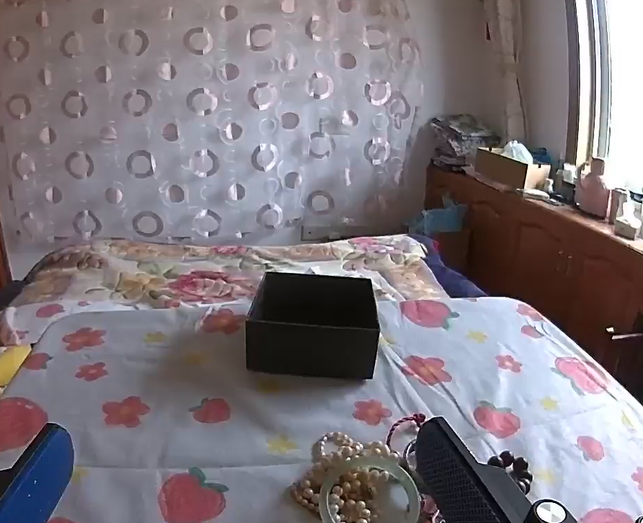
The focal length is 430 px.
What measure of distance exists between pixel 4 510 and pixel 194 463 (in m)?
0.254

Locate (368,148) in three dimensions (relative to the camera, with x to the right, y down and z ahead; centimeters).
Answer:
(27.0, -62.0, 227.6)

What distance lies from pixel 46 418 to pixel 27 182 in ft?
6.732

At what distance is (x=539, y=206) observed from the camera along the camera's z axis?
5.322 feet

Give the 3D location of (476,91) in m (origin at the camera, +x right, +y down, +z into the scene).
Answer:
(0.984, -1.049, 2.362)

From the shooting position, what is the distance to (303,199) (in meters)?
2.300

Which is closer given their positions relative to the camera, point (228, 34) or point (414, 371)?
point (414, 371)

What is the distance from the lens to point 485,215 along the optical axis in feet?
6.472

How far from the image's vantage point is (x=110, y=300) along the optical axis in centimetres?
105.2

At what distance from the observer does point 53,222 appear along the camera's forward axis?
1.923 m

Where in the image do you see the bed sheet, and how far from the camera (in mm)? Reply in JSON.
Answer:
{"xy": [176, 436], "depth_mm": 310}

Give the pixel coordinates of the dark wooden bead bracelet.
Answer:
(511, 468)

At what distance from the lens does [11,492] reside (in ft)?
0.195

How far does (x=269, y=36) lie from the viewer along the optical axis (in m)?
1.952

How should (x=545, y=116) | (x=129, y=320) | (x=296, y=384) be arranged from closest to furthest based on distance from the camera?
(x=296, y=384)
(x=129, y=320)
(x=545, y=116)

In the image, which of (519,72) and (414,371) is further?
(519,72)

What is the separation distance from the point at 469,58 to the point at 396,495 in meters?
2.607

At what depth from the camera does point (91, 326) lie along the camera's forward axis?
1.515 ft

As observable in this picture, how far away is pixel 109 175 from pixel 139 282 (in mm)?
1066
